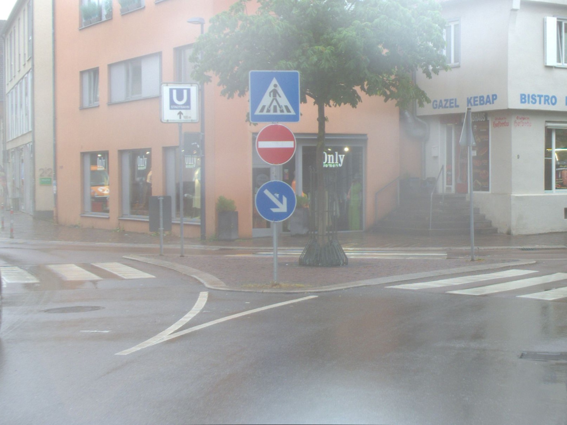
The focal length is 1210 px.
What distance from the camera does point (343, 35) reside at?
68.9 ft

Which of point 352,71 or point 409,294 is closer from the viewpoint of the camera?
point 409,294

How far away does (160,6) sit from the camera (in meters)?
37.3

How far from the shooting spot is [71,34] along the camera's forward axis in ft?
149

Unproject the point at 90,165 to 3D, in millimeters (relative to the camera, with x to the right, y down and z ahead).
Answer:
(-6957, -1675, 43704)

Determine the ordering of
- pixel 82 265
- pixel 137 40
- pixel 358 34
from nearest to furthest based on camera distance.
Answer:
pixel 358 34 → pixel 82 265 → pixel 137 40

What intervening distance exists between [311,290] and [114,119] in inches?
995

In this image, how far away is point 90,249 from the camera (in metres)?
28.4

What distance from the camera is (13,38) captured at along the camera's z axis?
222 feet

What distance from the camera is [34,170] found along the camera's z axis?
56139 millimetres

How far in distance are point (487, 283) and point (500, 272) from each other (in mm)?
2266

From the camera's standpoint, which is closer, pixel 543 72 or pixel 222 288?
pixel 222 288

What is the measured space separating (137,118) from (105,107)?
10.1 feet

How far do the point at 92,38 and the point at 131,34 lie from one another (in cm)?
392

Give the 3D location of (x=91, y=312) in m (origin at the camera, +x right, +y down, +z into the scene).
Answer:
(-2.32, 1.20, 14.65)

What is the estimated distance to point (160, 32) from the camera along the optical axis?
1474 inches

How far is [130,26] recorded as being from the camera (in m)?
39.7

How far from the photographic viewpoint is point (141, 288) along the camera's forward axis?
58.5 ft

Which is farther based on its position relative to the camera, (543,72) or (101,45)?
(101,45)

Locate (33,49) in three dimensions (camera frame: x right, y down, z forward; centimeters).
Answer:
(-1166, -756, 5655)

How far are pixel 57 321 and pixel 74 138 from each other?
32.0 m

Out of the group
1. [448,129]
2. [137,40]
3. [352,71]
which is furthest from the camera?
[137,40]

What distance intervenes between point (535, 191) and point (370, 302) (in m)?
18.9
